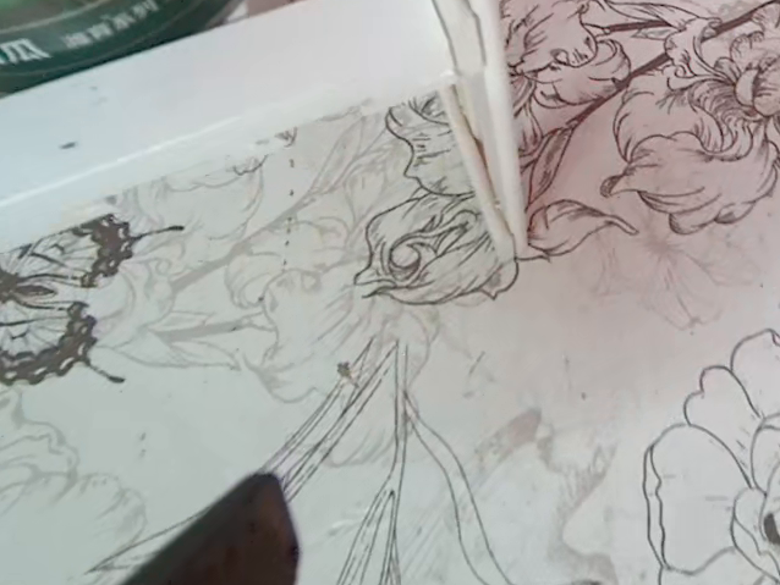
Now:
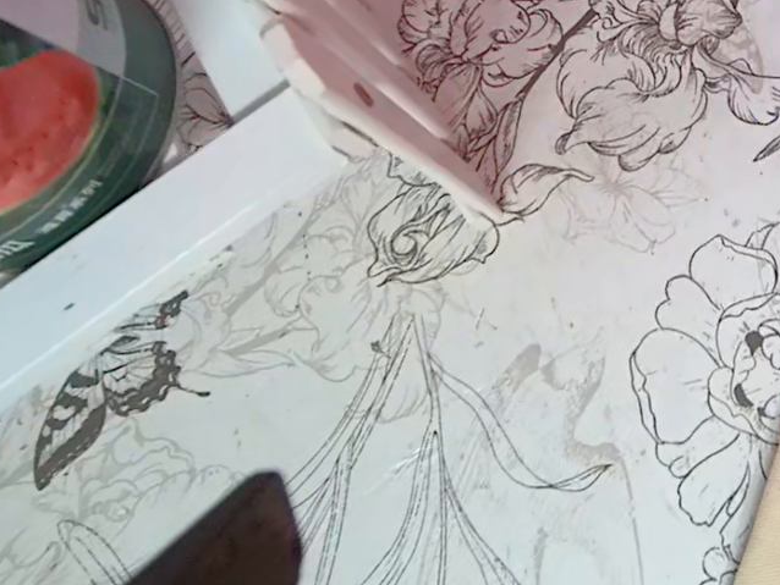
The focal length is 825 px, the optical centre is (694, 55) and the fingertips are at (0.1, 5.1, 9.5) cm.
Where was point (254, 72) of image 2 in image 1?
out of view
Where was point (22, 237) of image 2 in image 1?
[40, 41]
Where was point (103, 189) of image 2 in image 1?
[155, 18]
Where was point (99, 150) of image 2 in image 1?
out of view
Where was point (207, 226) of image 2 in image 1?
[273, 93]
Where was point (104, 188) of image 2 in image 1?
[157, 17]
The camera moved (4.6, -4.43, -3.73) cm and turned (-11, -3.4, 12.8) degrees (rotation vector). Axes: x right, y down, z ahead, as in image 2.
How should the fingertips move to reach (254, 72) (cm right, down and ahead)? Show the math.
Match in image 1: out of view, so can't triangulate
Estimated depth ≈ 21.2 cm
Right of the camera = (x - centre x) * depth / focal length = (254 - 694) * 21.2 / 825 = -11.3 cm
Down from the camera = (y - centre y) * depth / focal length = (72 - 55) * 21.2 / 825 = 0.4 cm
From the fingertips = (right, down, depth) - fingertips = (-11.3, 0.4, 21.2) - (0.1, 5.1, 9.5) = (-11.4, -4.7, 11.7) cm
Between the fingers? no
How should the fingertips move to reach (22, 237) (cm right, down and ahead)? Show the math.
Match in image 1: (40, 41)
Lens distortion: small
Corrected for the turn = (40, 41) rotated by (11, 3.4, -12.8) degrees = (108, 22)
Parallax in y = 22 - 237 = -215 px
Pixels from centre = 22 - 55 = -33 px
Depth = (focal length * move down - pixels from centre * move ahead) / parallax = (825 * (-4.43) - (-33) * (-3.73)) / (-215) = (-3654.75 - 123.09) / (-215) = -3777.84 / (-215) = 17.6 cm
Right of the camera ≈ -14.4 cm
Down from the camera ≈ 3.6 cm
From the fingertips = (right, down, depth) - fingertips = (-14.4, 3.6, 17.6) - (0.1, 5.1, 9.5) = (-14.5, -1.5, 8.1) cm
Between the fingers? no
